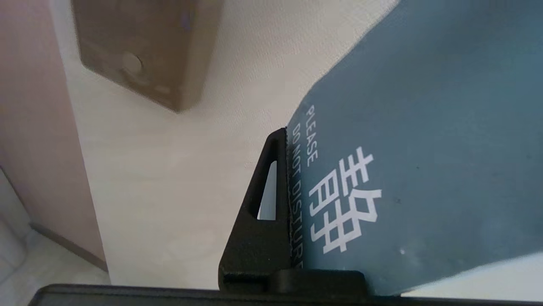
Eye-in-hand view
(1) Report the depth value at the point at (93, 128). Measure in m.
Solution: Depth: 0.266 m.
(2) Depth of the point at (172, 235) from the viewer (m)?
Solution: Its depth is about 0.364 m.
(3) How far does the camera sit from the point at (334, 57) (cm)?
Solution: 14.9 cm or so.
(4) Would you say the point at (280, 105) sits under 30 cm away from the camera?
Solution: Yes.
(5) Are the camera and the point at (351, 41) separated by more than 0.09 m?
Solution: Yes.
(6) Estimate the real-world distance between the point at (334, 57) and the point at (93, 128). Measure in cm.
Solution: Roughly 24.1 cm.
